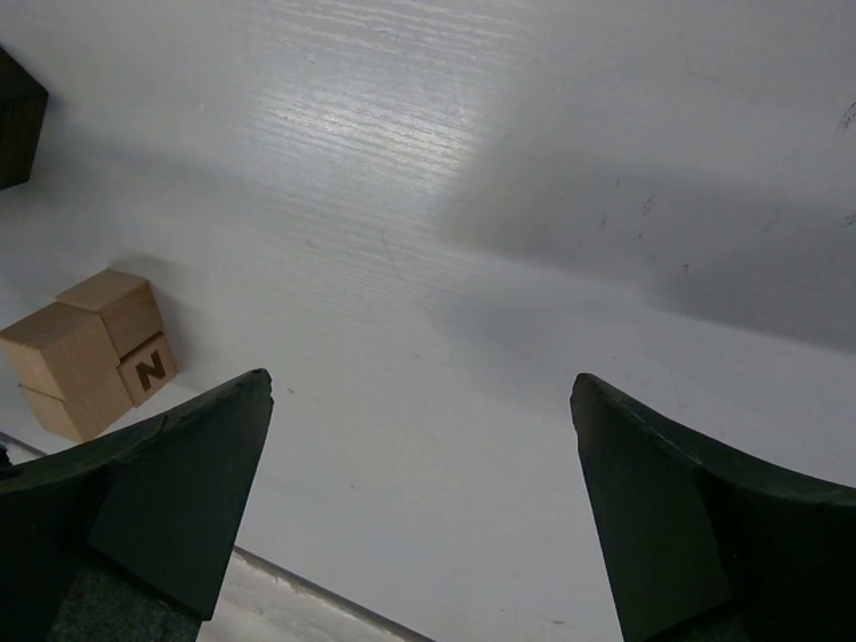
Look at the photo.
Q1. Test item: indicate whether the lettered block seen at <147, 368> is located left or right of the gripper.
A1. Left

Q2. Relative to my fingertips, how far to the side is the pale block seen at <121, 297> (cm)?
A2. Left 14.7 cm

Q3. What's the approach distance from the fingertips to the lettered block seen at <147, 368> (cm)?
A3. 7.3 cm

Q4. Lateral offset, tool tip to the dark brown block seen at <22, 94> (cm)?
A4. Left 16.5 cm

